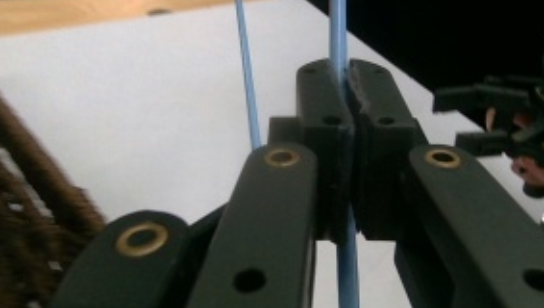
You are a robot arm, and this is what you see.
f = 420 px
Could you tell me how far apart the point at (310, 14) and the point at (531, 153) really are? Tell me briefly.
Approximately 0.443 m.

Can you tell how far the point at (143, 101) is from the camera? Tell me briefly.
Close to 0.410 m.

distance from camera to the point at (210, 4)? Tell me briefly.
Maybe 0.630 m.

Give the depth of the point at (531, 153) relative to the camera. Tell me briefly.
Looks like 0.319 m.

How far is the point at (325, 228) from me, looking through this camera? Tell me briefly.
Looks like 0.095 m.

